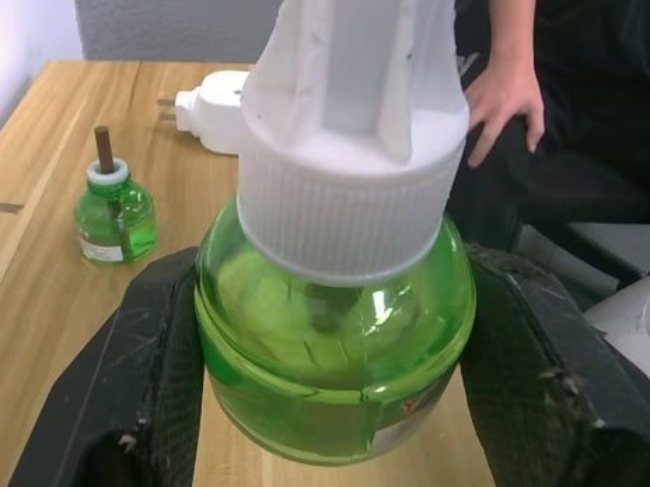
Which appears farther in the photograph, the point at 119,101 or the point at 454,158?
the point at 119,101

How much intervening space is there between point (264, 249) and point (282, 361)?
0.01 m

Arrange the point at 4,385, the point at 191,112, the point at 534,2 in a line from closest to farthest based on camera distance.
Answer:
the point at 4,385 → the point at 191,112 → the point at 534,2

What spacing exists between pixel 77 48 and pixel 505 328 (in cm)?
65.7

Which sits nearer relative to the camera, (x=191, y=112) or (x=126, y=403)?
(x=126, y=403)

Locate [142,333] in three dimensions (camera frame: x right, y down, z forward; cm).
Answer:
(-2.2, 1.1, 6.6)

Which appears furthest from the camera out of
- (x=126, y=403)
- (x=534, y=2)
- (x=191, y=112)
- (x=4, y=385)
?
(x=534, y=2)

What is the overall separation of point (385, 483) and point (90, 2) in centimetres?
59.7

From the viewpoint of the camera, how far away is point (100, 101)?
0.42 m

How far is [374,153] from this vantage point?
58mm

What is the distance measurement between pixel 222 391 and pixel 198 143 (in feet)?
1.10

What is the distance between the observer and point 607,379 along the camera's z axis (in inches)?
2.52

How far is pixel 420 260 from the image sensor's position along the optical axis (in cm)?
6.9

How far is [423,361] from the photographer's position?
0.244 ft

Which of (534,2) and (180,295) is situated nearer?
(180,295)

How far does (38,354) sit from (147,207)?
0.09 m

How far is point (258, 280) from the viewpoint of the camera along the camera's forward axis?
70 millimetres

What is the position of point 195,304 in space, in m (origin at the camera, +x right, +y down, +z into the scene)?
(-0.018, 0.009, 0.077)

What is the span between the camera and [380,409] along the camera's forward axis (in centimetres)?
7.4

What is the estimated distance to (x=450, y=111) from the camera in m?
0.06

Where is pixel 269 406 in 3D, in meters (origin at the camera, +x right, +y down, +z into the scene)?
(-0.008, 0.022, 0.074)

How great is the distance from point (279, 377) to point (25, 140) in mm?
381

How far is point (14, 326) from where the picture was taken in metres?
0.26
